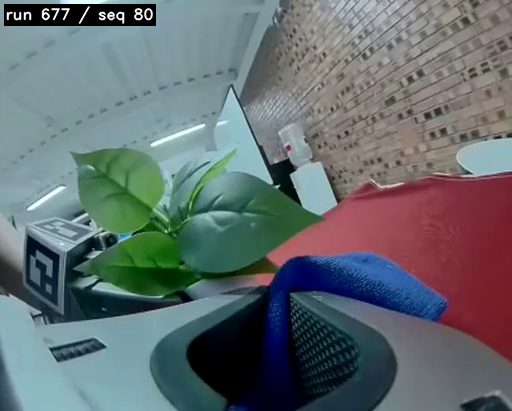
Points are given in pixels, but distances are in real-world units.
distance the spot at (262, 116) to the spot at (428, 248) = 347 cm.
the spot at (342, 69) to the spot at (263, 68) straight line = 157 cm.
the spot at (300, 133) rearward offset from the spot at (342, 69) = 78 cm.
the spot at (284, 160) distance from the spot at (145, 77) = 285 cm.
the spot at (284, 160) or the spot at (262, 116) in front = The spot at (284, 160).
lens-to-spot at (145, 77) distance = 272 cm.
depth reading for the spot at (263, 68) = 250 cm.
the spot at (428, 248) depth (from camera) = 19 cm.
